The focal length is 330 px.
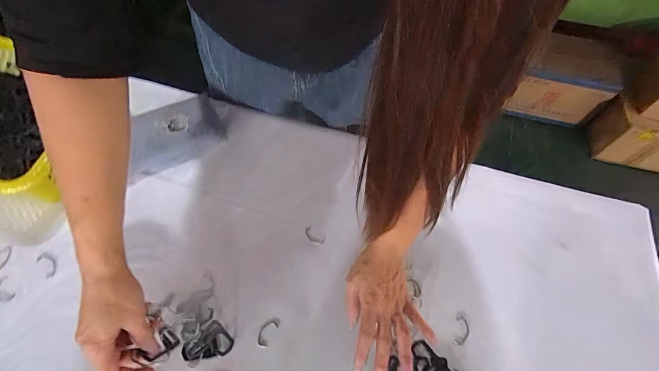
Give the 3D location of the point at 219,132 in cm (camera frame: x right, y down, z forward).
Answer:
(-18.8, -9.1, 57.1)

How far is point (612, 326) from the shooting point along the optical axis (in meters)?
0.447

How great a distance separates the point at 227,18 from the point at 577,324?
0.627 m

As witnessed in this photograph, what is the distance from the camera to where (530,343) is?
16.96 inches

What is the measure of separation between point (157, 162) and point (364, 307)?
1.293 feet

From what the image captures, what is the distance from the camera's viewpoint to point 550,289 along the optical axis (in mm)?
472

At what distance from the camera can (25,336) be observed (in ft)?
1.364

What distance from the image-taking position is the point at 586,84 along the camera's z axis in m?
1.200

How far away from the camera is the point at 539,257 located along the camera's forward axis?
500mm

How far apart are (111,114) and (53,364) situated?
1.043 ft

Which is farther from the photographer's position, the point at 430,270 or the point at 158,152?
the point at 158,152

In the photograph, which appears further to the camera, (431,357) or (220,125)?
(220,125)

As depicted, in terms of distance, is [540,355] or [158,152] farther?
[158,152]

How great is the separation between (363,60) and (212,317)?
1.343ft

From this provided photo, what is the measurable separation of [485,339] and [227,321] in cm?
33.4

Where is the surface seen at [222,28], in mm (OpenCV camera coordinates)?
(-146, -213, 451)

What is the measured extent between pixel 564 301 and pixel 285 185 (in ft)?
1.417

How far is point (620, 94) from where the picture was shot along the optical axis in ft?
4.065

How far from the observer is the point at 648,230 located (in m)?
0.521

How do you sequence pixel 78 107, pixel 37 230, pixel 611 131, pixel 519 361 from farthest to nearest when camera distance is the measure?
pixel 611 131 > pixel 37 230 > pixel 519 361 > pixel 78 107

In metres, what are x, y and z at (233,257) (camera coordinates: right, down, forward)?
(-0.138, 0.102, 0.473)

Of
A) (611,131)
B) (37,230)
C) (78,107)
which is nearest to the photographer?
(78,107)

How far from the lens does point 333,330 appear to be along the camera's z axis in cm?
43.4
